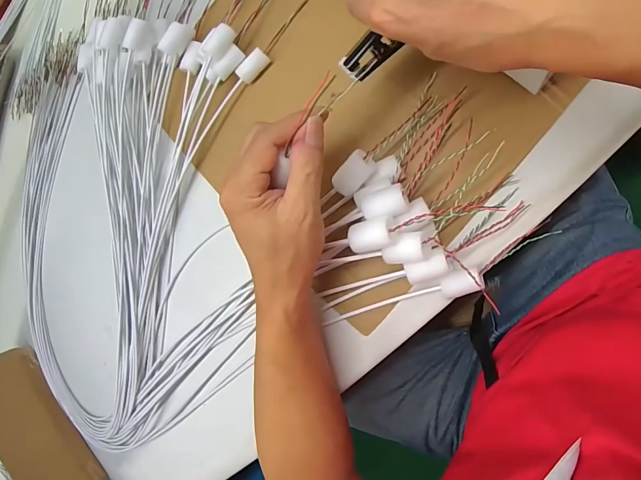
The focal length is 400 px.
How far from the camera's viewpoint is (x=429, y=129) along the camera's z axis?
319 millimetres

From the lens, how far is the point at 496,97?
0.301 meters

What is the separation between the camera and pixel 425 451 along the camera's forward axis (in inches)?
19.85

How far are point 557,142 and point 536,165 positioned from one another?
2.8 cm

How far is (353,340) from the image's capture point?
36.0cm

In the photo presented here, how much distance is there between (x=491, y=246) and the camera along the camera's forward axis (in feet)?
1.012

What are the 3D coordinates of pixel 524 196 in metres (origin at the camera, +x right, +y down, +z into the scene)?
(0.167, -0.036, 0.300)

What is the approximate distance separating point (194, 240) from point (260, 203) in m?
0.189

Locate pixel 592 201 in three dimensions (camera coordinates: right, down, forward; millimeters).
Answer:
(317, -45, 395)

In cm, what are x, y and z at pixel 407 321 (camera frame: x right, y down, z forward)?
(7.4, 7.2, 34.3)

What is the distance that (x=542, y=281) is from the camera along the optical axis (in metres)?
0.423

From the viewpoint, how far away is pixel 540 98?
288mm

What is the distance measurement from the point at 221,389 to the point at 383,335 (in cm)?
20.6

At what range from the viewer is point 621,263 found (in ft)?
1.201

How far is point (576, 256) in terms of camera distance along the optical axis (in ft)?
1.290
